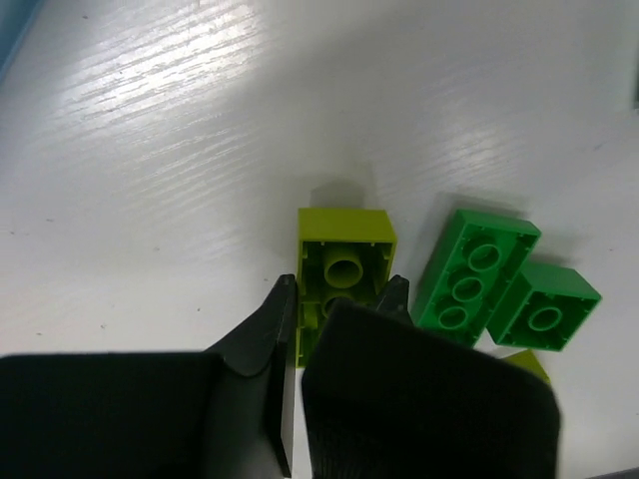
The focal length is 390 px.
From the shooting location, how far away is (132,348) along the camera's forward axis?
0.083 m

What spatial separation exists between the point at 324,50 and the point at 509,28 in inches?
2.22

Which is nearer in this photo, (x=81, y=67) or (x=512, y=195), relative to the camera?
(x=81, y=67)

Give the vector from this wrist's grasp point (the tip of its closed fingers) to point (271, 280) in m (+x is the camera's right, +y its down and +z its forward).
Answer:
(-0.014, -0.001, 0.016)

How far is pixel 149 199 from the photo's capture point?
0.142m

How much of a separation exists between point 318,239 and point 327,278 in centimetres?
1.5

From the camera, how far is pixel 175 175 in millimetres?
137

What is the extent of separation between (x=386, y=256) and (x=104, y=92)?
0.104m

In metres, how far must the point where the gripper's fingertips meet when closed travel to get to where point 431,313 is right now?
0.059

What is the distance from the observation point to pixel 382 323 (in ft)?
0.147

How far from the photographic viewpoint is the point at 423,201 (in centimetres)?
14.9

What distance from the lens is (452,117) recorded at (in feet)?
0.433

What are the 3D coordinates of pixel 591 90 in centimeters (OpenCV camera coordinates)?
(9.1, -5.1, 12.9)

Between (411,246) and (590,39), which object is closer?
(590,39)

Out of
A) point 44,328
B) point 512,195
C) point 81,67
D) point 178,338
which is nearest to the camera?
point 178,338

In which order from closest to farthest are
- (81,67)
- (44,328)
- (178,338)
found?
(178,338) < (81,67) < (44,328)

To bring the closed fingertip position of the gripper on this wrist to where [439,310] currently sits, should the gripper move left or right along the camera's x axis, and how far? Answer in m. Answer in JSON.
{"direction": "right", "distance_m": 0.057}

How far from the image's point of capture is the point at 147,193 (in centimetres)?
14.1

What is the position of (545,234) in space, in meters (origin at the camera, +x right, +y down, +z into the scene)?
(0.093, -0.004, 0.160)

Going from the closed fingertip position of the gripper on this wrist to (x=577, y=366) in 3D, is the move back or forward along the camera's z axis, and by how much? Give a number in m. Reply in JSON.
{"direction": "forward", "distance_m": 0.061}

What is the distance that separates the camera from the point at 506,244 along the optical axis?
151 mm

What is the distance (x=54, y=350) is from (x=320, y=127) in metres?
0.161

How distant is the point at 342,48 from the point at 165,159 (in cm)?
6.9

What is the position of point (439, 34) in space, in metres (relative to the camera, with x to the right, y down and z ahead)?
(0.036, -0.063, 0.118)

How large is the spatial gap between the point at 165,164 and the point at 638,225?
0.188 m

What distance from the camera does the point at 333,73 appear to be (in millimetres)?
122

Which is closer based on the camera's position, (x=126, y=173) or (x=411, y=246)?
(x=126, y=173)
